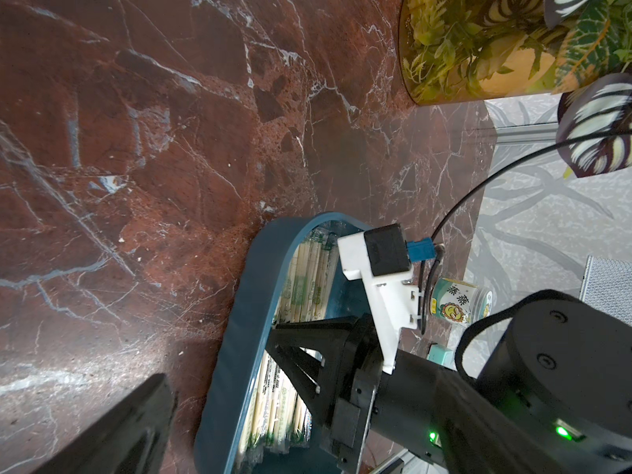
The distance from the camera to the spot at [477, 154] is 612 mm.
In camera coordinates, the spot at [602, 414] has a depth of 106 mm.
Relative to the camera, the spot at [27, 126] sits at a depth of 122 mm.
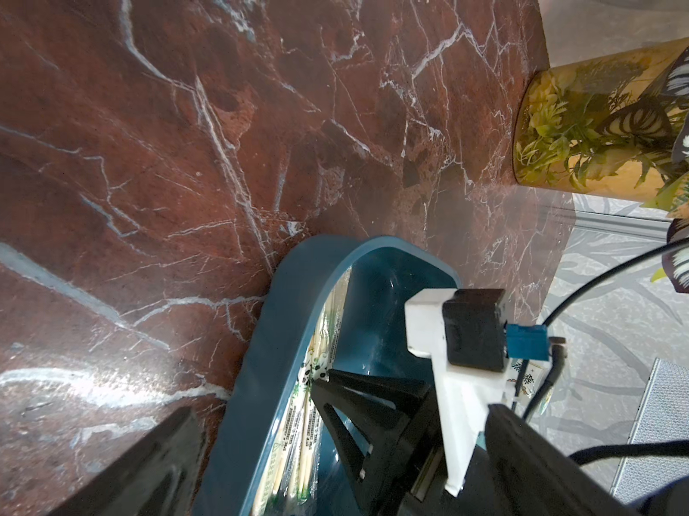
The distance from the camera to the spot at [539, 466] is 67 mm.
In camera coordinates, the spot at [489, 358] has a depth of 135 mm.
Relative to the camera, the spot at [66, 44] sits at a depth of 108 mm.
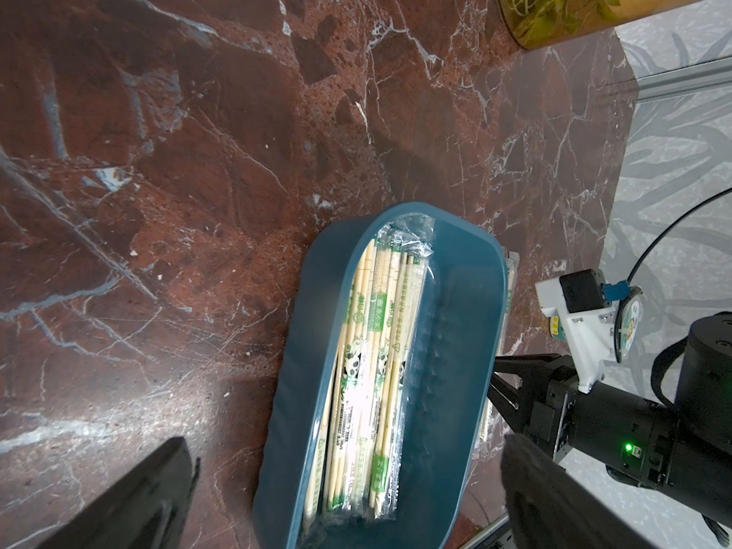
The distance from the camera to the spot at [375, 464] is 252 mm.
In camera coordinates, the spot at [605, 491] has a depth of 646 mm.
Relative to the camera, the spot at [210, 390] sits at a depth of 177 mm.
